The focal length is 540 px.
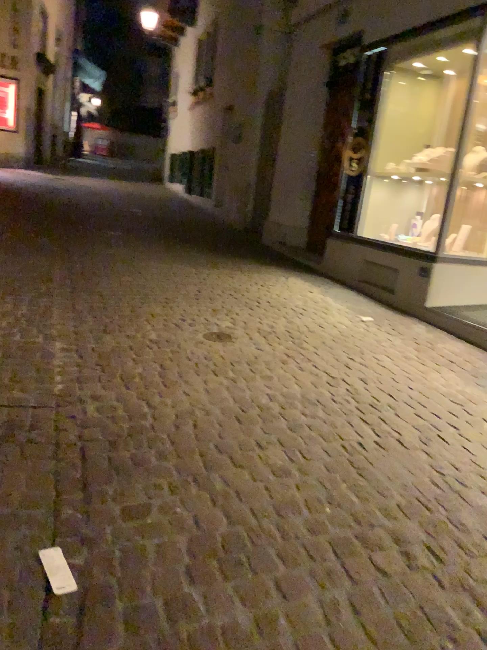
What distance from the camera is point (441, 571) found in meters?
1.69

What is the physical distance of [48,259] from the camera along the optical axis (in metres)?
4.99

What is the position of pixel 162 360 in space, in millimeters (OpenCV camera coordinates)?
(-457, 243, 3078)

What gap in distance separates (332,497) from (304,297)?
289 centimetres

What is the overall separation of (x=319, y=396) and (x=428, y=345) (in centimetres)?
136

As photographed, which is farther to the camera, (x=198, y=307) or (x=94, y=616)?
(x=198, y=307)

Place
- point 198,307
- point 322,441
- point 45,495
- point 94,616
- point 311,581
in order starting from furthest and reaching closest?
point 198,307 → point 322,441 → point 45,495 → point 311,581 → point 94,616

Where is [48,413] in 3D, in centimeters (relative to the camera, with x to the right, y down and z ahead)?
(-86, 42, 238)

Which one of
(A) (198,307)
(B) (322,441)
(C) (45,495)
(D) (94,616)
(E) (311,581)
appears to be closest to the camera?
(D) (94,616)

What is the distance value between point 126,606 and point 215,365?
5.56 feet

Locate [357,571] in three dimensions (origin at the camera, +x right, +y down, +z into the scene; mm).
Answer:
(354, 778, 1662)

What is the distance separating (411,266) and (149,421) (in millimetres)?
2950

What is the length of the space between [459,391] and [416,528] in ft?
4.61

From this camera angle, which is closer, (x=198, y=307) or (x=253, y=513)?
(x=253, y=513)

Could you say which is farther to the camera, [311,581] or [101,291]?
[101,291]

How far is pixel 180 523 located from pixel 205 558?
0.18 meters

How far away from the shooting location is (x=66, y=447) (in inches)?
85.4

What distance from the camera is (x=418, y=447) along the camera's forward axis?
2.42 m

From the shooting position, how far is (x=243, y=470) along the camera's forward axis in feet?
7.00

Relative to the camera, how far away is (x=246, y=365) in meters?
3.14

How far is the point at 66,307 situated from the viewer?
379 cm

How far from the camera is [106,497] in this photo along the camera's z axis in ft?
6.25

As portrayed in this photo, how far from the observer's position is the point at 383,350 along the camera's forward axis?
3.63 m
